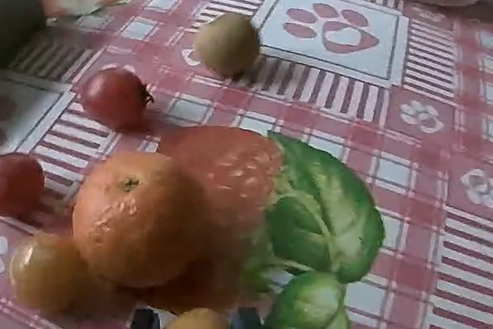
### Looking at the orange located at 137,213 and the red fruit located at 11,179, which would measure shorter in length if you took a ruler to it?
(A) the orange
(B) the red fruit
(B)

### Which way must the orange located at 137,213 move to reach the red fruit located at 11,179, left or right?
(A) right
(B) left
(B)

